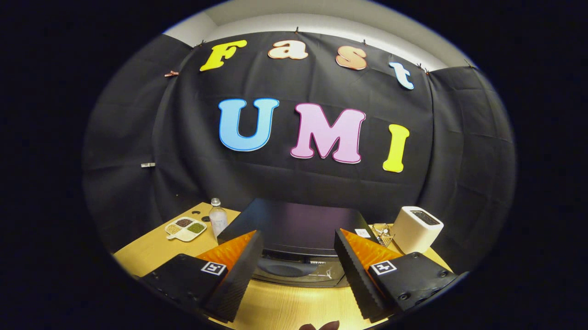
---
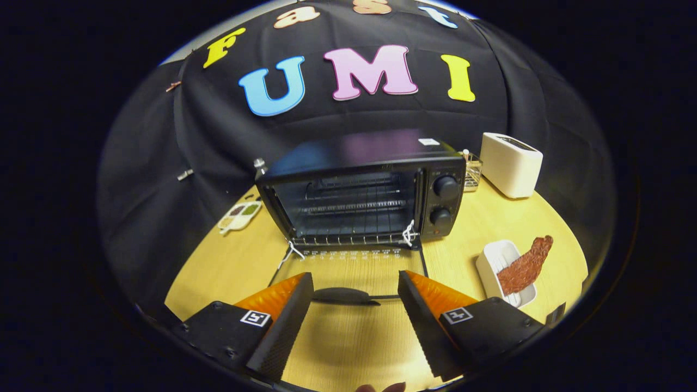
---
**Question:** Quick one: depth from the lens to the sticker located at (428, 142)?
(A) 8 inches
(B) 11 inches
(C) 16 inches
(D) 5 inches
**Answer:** (B)

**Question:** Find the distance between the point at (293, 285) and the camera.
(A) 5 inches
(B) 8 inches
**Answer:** (A)

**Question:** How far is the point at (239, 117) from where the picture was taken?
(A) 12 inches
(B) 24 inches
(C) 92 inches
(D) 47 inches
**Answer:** (B)

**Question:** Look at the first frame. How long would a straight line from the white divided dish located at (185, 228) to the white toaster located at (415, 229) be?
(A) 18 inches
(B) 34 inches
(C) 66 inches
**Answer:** (B)

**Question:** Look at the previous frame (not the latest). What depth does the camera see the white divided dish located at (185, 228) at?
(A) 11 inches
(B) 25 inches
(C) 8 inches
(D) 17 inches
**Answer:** (D)

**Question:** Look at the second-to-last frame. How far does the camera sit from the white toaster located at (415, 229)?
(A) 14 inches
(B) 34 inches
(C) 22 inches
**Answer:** (A)

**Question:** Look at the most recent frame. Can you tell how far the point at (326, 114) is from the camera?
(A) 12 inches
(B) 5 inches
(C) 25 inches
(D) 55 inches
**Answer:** (C)

